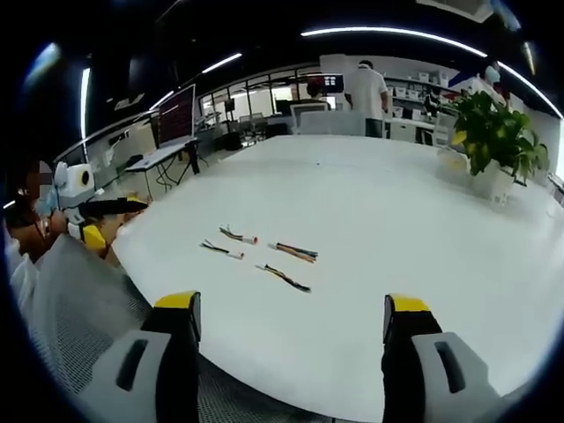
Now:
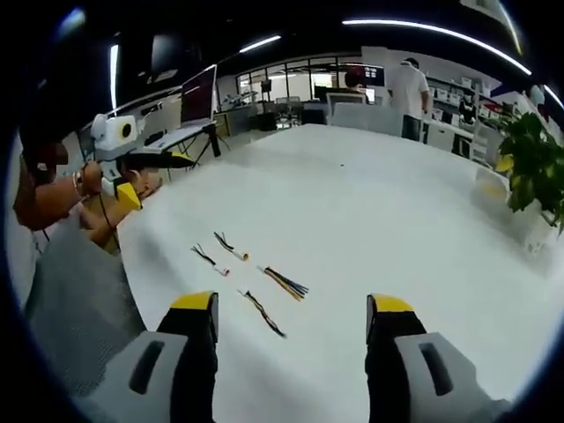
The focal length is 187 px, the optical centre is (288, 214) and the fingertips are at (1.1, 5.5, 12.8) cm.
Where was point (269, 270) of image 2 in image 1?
[280, 244]
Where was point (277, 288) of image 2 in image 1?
[291, 257]
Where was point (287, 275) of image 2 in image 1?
[296, 246]
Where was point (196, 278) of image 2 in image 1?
[211, 266]
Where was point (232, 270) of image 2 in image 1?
[245, 252]
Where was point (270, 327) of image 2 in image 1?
[293, 286]
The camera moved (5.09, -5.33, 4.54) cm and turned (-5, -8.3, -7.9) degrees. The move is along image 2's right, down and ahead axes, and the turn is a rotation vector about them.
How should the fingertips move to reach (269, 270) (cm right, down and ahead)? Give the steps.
In image 1: (280, 244)
Lens distortion: small
With the camera's turn undone = (280, 244) rotated by (5, 8.3, 7.9) degrees = (304, 228)
Parallax in y = 228 − 270 = -42 px
Pixels from centre = 228 − 214 = 14 px
Depth = (focal length × move down − pixels from centre × move ahead) / parallax = (187 × (-5.33) − 14 × 4.54) / (-42) = (-996.71 − 63.56) / (-42) = -1060.27 / (-42) = 25.2 cm
Right of the camera ≈ -2.6 cm
Down from the camera ≈ 7.7 cm
Offset = (right, down, depth) − fingertips = (-2.6, 7.7, 25.2) − (1.1, 5.5, 12.8) = (-3.7, 2.2, 12.4) cm
Would closing now pinch that exact spot? no
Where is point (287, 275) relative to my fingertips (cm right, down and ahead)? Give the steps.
In image 1: (296, 246)
Lens distortion: small
With the camera's turn undone = (296, 246) rotated by (5, 8.3, 7.9) degrees = (320, 232)
Parallax in y = 232 − 275 = -43 px
Pixels from centre = 232 − 214 = 18 px
Depth = (focal length × move down − pixels from centre × move ahead) / parallax = (187 × (-5.33) − 18 × 4.54) / (-43) = (-996.71 − 81.72) / (-43) = -1078.43 / (-43) = 25.1 cm
Right of the camera ≈ -0.1 cm
Down from the camera ≈ 8.5 cm
Offset = (right, down, depth) − fingertips = (-0.1, 8.5, 25.1) − (1.1, 5.5, 12.8) = (-1.2, 3.0, 12.3) cm
Would closing now pinch that exact spot? no
